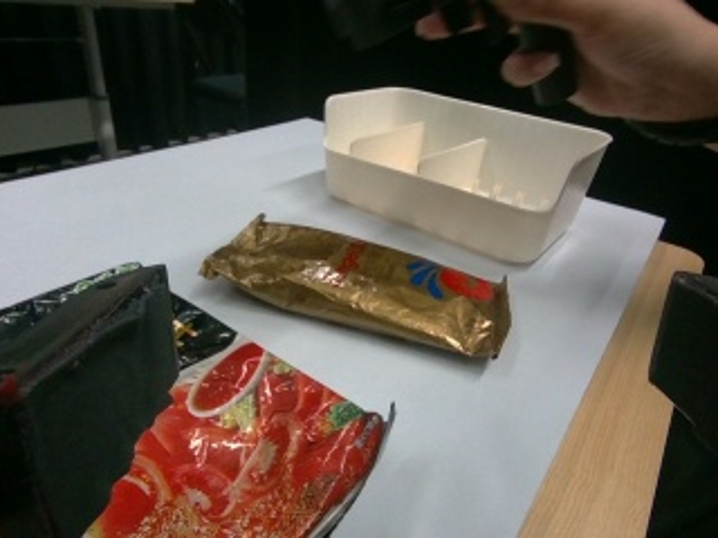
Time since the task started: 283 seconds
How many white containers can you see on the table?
There is one white container on the table.
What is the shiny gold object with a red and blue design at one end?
It is a sealed food packet, probably a snack.
Camera-to-spot at (606, 41) range?
243 mm
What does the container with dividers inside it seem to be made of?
It seems to be made of plastic.
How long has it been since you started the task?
283 seconds
What's the depth of the tray near (476, 214) in this frame?
383 mm
Am I right that the spot at (28, 75) is closer to the camera than the gold packet near (362, 285), or not? Return a boolean.
false
How much distance separates the camera from the spot at (494, 350)?
277 mm
